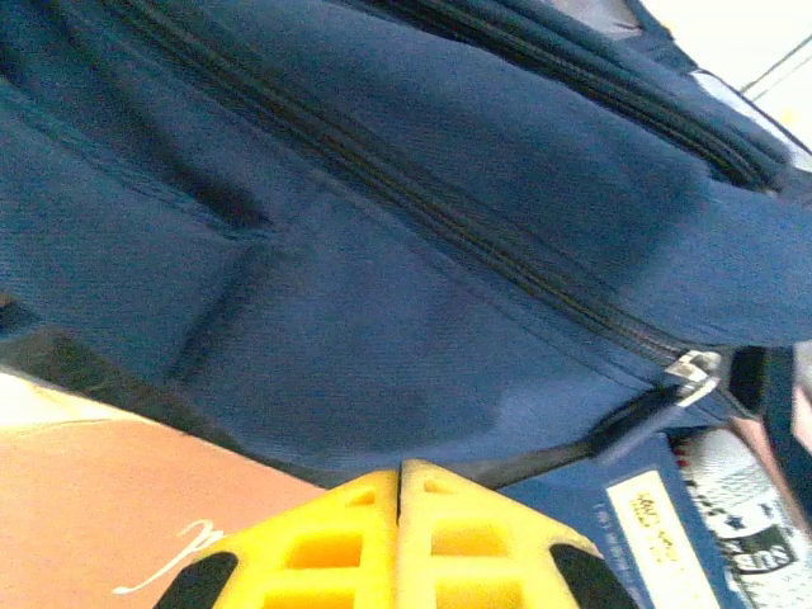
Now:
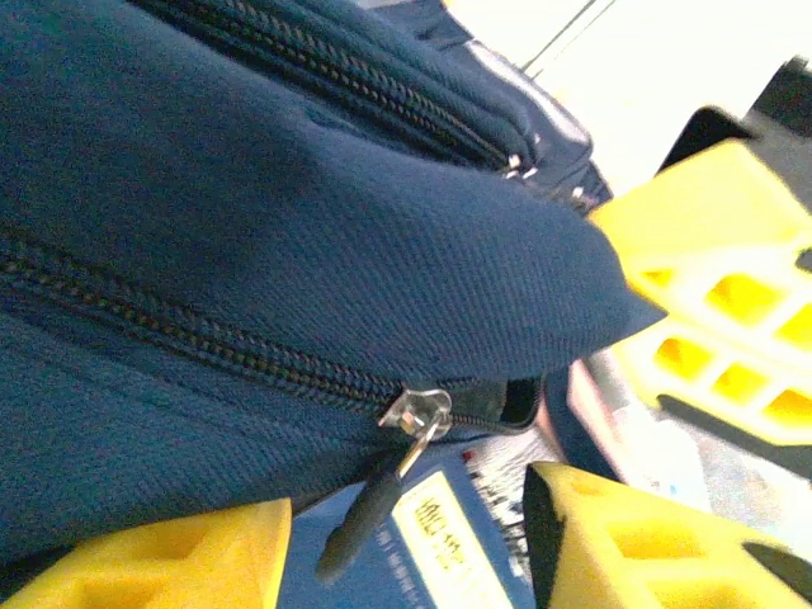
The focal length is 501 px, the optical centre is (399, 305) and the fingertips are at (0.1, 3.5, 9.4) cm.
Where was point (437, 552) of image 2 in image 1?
[651, 544]
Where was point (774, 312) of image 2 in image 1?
out of view
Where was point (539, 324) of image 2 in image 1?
out of view
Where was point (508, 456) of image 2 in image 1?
[726, 471]
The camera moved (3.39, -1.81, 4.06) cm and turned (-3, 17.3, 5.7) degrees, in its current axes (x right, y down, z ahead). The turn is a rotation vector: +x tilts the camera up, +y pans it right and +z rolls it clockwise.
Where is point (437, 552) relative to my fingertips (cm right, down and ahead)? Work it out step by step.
Match in image 1: (651, 544)
Lens distortion: small
Corrected for the turn = (651, 544) rotated by (3, -17.3, -5.7) degrees = (497, 475)
Parallax in y = 475 - 552 = -77 px
Pixels from centre = 475 - 305 = 170 px
Depth = (focal length * move down - pixels from centre * move ahead) / parallax = (501 * (-1.81) - 170 * 4.06) / (-77) = (-906.81 - 690.2) / (-77) = -1597.01 / (-77) = 20.7 cm
Right of the camera = (x - centre x) * depth / focal length = (437 - 399) * 20.7 / 501 = 1.6 cm
Down from the camera = (y - centre y) * depth / focal length = (552 - 305) * 20.7 / 501 = 10.2 cm
From the fingertips = (right, down, depth) - fingertips = (1.6, 10.2, 20.7) - (0.1, 3.5, 9.4) = (1.5, 6.7, 11.3) cm
Between the fingers? no
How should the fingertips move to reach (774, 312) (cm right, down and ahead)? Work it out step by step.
Match in image 1: out of view, so can't triangulate
Depth by eye: about 8.9 cm
Right of the camera = (x - centre x) * depth / focal length = (774 - 399) * 8.9 / 501 = 6.7 cm
Down from the camera = (y - centre y) * depth / focal length = (312 - 305) * 8.9 / 501 = 0.1 cm
From the fingertips = (right, down, depth) - fingertips = (6.7, 0.1, 8.9) - (0.1, 3.5, 9.4) = (6.6, -3.4, -0.5) cm
Between the fingers? no
